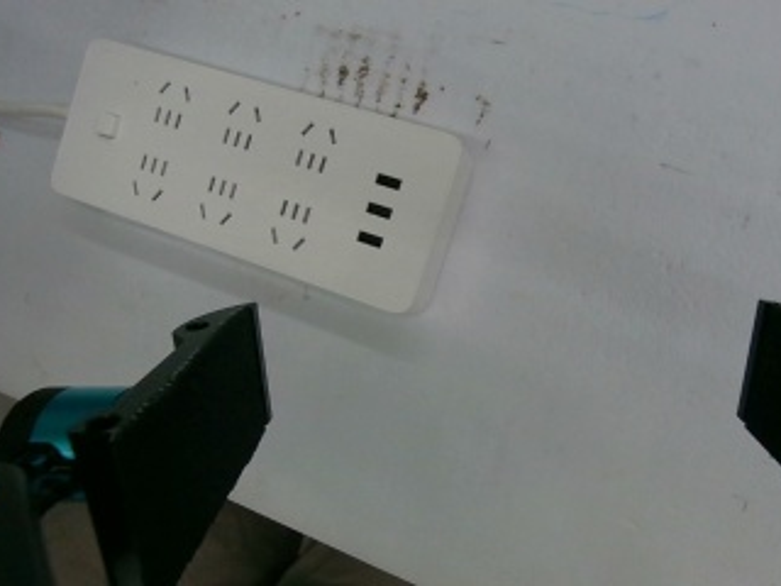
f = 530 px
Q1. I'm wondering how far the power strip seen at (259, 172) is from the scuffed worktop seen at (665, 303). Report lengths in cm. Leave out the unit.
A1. 20.3

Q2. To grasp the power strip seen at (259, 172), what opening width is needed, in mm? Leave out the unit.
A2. 86

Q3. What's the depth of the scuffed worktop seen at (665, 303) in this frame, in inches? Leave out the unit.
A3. 9.7

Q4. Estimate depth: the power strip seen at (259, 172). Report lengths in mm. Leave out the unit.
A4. 258

